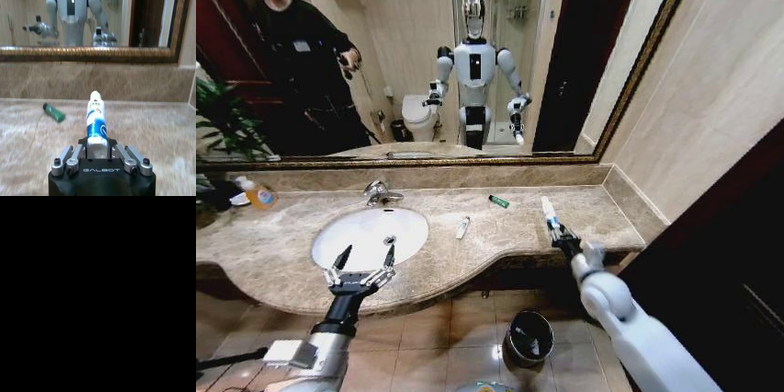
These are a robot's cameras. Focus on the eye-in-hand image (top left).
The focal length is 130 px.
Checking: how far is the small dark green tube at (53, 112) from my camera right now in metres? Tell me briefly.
Looks like 0.481 m.
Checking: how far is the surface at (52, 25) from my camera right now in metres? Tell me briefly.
Looks like 1.372 m.
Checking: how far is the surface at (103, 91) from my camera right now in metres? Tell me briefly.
Looks like 0.586 m.
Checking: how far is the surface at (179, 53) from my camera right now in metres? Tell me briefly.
Looks like 0.605 m.
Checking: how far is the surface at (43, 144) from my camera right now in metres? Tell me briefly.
Looks like 0.370 m.
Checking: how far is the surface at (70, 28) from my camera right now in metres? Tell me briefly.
Looks like 1.293 m.
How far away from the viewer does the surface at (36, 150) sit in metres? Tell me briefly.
Roughly 0.350 m from the viewpoint.
